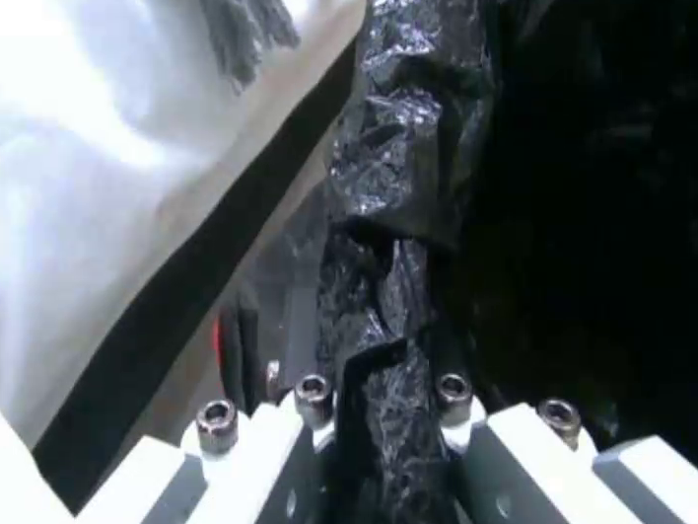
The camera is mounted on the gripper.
The camera sees the spot at [2, 347] at a depth of 192mm.
From the lens, the spot at [217, 218] is about 373mm away.
Looking through the camera, the spot at [60, 248] is about 209mm away.
The spot at [166, 214] has a depth from the camera of 265mm.
The distance from the camera to the spot at [164, 205] comes out to 261mm.
When the spot at [103, 74] and the spot at [193, 228] are compared by camera distance, the farther is the spot at [193, 228].
